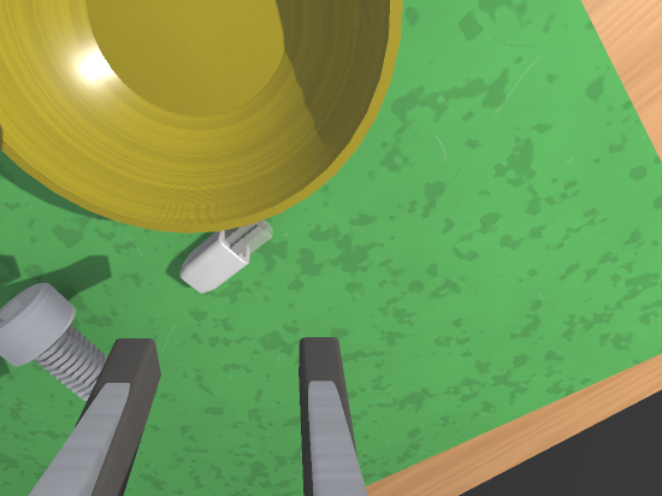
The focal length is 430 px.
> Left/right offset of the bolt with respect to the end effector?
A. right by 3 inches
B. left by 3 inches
B. left by 3 inches
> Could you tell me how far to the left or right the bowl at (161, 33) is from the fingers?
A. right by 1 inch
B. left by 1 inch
B. left by 1 inch
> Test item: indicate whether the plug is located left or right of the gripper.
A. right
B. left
B. left
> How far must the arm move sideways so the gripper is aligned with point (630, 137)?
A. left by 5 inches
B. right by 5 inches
B. right by 5 inches
